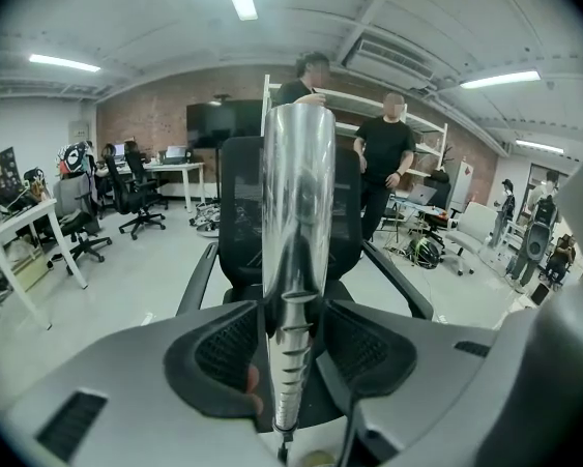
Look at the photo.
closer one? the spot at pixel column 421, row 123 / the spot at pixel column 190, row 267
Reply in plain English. Of the spot at pixel column 421, row 123 and the spot at pixel column 190, row 267, nearest the camera position is the spot at pixel column 190, row 267.
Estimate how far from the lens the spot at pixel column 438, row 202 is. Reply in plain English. The spot at pixel column 438, row 202 has a depth from the camera of 2.18 metres.
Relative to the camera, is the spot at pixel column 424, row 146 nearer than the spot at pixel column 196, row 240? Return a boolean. False
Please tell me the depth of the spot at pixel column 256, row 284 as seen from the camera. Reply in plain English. Measured from the camera, the spot at pixel column 256, row 284 is 0.60 metres away.
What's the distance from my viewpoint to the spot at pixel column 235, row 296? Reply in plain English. Measured from the camera, the spot at pixel column 235, row 296 is 0.54 metres away.
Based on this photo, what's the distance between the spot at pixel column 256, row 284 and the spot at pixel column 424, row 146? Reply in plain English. The vector from the spot at pixel column 256, row 284 to the spot at pixel column 424, row 146 has a length of 3.34 metres.
